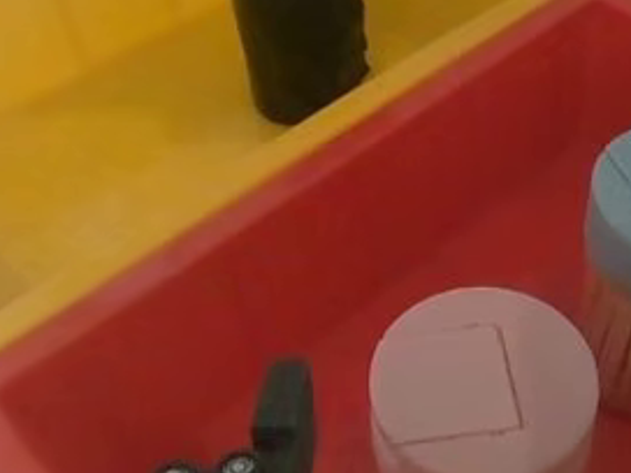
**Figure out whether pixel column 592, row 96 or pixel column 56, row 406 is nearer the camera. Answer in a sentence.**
In the depth comparison of pixel column 56, row 406 and pixel column 592, row 96, the closer one is pixel column 56, row 406.

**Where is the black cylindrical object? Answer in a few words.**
In the yellow container

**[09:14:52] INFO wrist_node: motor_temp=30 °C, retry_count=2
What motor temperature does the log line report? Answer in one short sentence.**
The log line reports a motor temperature of 30 °C.

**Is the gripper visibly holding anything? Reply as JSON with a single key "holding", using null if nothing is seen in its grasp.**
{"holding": null}

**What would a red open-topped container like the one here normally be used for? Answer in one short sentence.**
It is normally used for holding or sorting items.

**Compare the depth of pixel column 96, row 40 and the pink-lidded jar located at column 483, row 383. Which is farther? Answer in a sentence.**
Between pixel column 96, row 40 and the pink-lidded jar located at column 483, row 383, the object deeper in the scene is pixel column 96, row 40.

